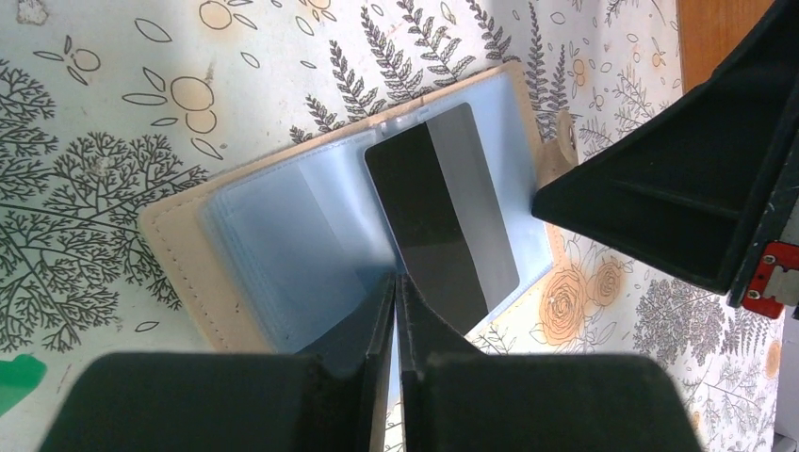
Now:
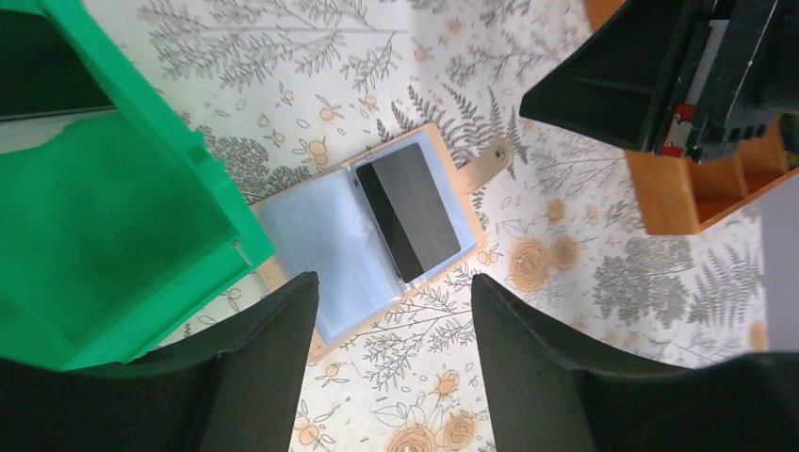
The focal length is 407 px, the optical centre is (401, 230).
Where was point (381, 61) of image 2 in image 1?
out of view
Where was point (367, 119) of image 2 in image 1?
[311, 37]
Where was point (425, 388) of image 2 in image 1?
out of view
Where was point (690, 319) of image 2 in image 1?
[722, 349]
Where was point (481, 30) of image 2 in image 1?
out of view
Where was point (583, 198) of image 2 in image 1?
hidden
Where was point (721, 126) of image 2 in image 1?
moved
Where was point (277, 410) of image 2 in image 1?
on the gripper
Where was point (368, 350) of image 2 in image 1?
out of view
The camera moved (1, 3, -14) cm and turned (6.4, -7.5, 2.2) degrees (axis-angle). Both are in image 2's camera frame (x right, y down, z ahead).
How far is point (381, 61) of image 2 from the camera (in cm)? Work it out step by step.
Match in image 1: out of view, so can't triangulate
Depth by eye ~ 28.6 cm
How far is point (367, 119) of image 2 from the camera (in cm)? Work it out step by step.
Match in image 1: (311, 37)
Lens distortion: small
Corrected for the turn = (311, 37) rotated by (-6.4, 7.5, -2.2) degrees = (362, 96)
Shift in y = 96 - 119 = -23 px
Pixels from centre = 96 - 230 = -134 px
Depth = (focal length * move down - pixels from centre * move ahead) / shift = (407 * 3 - (-134) * (-14)) / (-23) = (1221 - 1876) / (-23) = -655 / (-23) = 28.5 cm
